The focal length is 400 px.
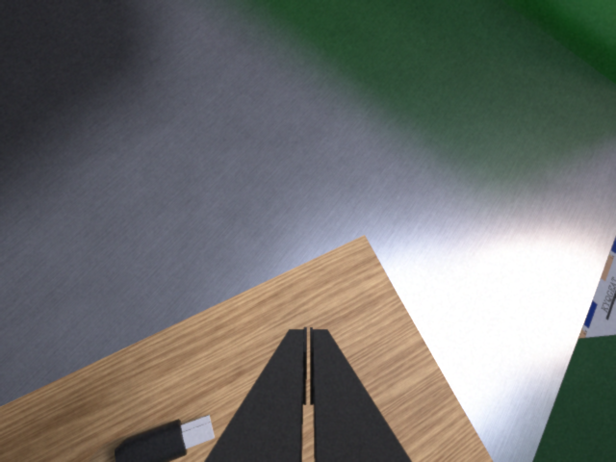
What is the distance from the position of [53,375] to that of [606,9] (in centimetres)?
54.2

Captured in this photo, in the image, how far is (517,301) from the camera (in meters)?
0.29

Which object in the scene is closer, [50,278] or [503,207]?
[50,278]

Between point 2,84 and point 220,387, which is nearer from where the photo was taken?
point 220,387

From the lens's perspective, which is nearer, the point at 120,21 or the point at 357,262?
the point at 357,262

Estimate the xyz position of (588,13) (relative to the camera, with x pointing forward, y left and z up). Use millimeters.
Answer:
(394, -279, 216)

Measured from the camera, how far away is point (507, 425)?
257 millimetres

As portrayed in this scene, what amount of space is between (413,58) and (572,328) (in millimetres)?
253

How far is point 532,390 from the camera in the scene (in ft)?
0.88

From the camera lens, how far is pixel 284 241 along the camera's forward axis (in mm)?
265

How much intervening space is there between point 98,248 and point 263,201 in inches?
4.15

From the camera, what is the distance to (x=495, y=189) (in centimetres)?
32.0

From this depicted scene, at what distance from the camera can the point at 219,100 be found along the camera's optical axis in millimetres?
291

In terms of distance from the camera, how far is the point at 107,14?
0.965ft

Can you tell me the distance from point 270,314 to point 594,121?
355 millimetres

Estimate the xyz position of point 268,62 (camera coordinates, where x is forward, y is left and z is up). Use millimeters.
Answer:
(312, 31, 133)

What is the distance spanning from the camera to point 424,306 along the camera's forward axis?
0.27 meters

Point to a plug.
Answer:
(165, 441)
